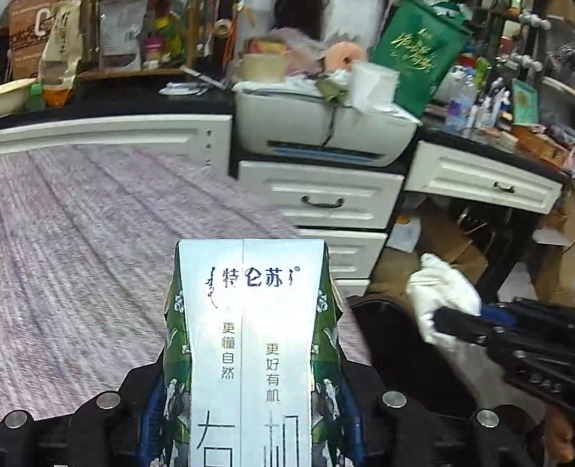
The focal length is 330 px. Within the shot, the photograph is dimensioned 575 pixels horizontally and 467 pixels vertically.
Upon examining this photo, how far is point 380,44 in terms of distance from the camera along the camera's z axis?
75.3cm

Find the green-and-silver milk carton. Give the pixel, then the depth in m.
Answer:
[252,409], 0.069 m

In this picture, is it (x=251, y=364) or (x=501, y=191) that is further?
(x=501, y=191)

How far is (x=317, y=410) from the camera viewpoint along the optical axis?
72 millimetres

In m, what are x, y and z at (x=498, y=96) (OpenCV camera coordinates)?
(0.830, -0.536, 1.001)

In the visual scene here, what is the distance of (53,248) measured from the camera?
0.897ft

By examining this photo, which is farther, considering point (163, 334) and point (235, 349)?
point (163, 334)

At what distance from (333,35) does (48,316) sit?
1.081m

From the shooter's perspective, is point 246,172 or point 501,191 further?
point 501,191

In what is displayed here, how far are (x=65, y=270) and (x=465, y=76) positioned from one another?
39.77 inches

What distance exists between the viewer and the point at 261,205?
39.1 centimetres

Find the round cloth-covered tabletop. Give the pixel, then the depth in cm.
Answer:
[38,281], 23.5 cm

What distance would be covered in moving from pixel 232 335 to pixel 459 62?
132.0 centimetres

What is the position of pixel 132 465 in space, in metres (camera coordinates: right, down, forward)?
(-0.034, 0.053, 0.055)

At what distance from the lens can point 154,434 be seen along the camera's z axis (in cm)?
6.5

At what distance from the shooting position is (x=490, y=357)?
163 millimetres

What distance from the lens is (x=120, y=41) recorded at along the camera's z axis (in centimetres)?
67.4

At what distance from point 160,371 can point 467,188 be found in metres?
1.010

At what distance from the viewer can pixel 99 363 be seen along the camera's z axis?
19.1 centimetres
